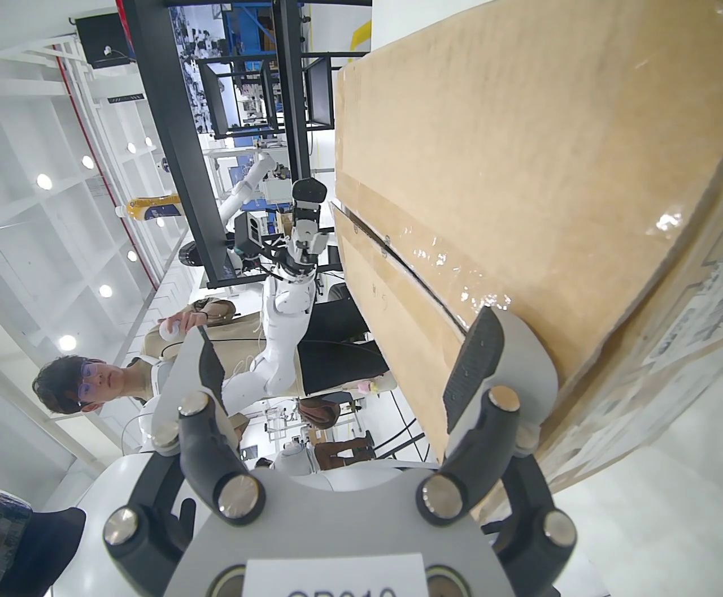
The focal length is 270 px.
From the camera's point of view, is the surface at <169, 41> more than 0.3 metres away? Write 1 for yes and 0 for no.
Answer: 1
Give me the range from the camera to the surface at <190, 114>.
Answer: Roughly 0.829 metres
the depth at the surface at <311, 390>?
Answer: Roughly 0.891 metres
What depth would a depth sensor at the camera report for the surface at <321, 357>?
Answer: Roughly 0.890 metres
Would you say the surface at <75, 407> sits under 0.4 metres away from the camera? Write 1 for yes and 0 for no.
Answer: 0
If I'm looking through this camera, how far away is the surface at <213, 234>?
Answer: Roughly 0.903 metres
